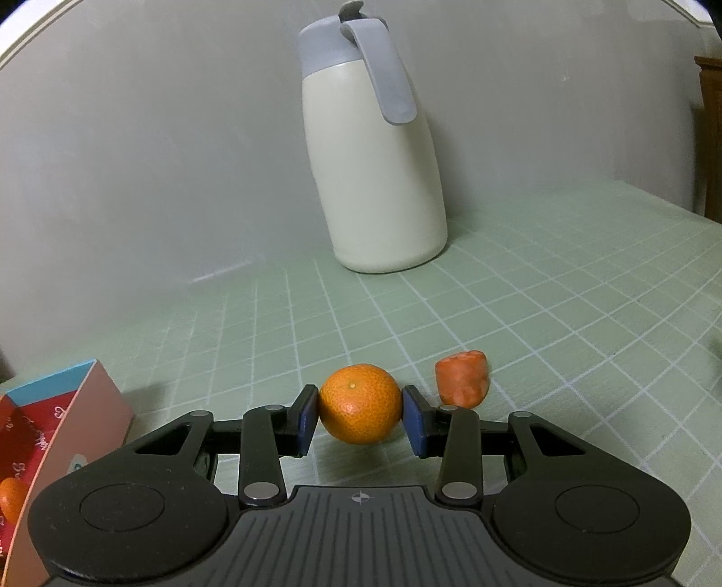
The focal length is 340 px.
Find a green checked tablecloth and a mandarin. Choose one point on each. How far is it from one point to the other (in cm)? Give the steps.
Green checked tablecloth: at (542, 325), depth ~ 21.3 cm
Mandarin: at (360, 409), depth ~ 13.2 cm
Gap in the image plane ~ 13.1 cm
Depth gap = 21.3 - 13.2 = 8.1 cm
Straight-line distance = sqrt(gap in the image plane**2 + depth gap**2) = sqrt(13.1**2 + 8.1**2) = 15.4 cm
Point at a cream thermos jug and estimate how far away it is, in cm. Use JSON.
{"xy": [379, 181], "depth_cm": 28.4}
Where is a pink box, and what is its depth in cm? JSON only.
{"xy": [85, 410], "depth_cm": 16.6}
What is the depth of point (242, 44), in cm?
30.0
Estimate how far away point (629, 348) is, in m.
0.167
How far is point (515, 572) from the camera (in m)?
0.037
